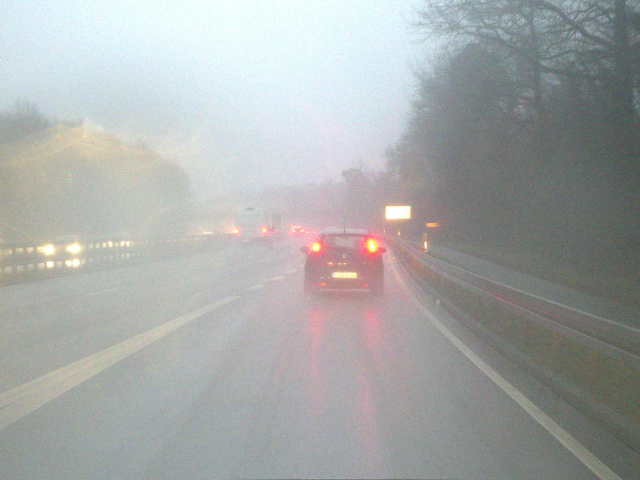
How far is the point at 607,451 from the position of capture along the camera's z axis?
9.61 metres

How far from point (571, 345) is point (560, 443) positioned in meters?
6.93

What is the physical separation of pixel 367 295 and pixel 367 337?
0.83 metres

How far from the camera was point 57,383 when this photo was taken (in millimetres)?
13025

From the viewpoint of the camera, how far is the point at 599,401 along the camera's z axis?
38.4ft

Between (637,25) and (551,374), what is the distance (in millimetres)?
33913

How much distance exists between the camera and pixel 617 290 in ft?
108

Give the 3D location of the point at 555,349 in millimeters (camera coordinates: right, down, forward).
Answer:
(2685, 1241, 15634)

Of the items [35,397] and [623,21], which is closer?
[35,397]

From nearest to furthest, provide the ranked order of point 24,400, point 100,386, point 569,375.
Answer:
point 24,400, point 100,386, point 569,375

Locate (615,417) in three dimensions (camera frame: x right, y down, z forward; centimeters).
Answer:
(237, 141, 1095)

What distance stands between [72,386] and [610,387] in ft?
16.3

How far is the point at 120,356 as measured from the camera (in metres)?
15.6

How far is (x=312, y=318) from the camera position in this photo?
2715cm

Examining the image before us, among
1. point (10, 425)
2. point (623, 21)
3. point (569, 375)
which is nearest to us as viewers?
point (10, 425)

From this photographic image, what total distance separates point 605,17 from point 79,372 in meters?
34.1

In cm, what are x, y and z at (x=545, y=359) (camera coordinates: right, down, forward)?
(250, 131, 1516)

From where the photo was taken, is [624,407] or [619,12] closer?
[624,407]

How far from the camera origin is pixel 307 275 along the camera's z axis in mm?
27281

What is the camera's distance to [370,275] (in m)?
27.3

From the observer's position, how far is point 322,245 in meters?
27.4

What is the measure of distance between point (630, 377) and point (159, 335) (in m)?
7.41

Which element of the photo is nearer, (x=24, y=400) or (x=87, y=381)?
(x=24, y=400)
